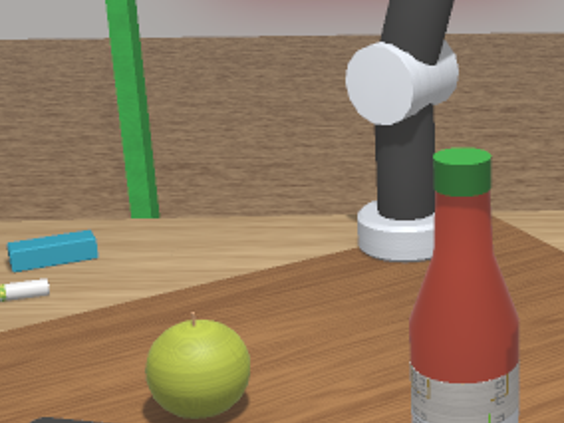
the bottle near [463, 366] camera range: 61.0 cm.
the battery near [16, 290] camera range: 104.8 cm.
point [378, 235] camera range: 106.8 cm.
